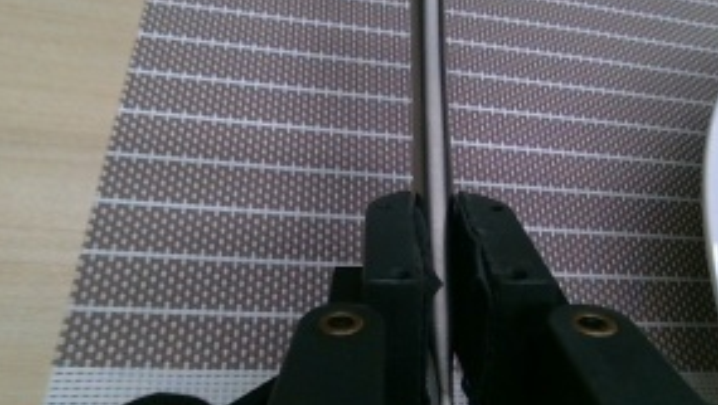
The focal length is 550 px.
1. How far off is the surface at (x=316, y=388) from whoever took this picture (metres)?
0.06
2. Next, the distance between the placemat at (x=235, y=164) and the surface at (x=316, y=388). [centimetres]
9
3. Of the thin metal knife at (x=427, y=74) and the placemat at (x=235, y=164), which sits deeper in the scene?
placemat
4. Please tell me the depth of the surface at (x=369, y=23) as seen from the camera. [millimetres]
168
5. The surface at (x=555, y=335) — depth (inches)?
3
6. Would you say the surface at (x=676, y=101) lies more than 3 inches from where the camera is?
yes
